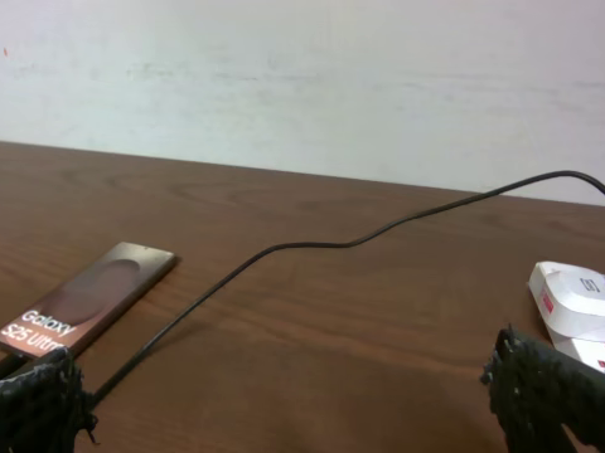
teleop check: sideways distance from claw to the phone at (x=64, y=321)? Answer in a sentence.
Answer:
Measured sideways from the fingers, the position of the phone at (x=64, y=321) is 17.5 cm to the left.
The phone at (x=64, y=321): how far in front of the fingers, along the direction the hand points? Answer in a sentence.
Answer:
Along the tool axis, the phone at (x=64, y=321) sits beyond the tool tip by 20.3 cm.
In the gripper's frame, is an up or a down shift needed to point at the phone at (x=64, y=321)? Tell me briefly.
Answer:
Move the gripper down.
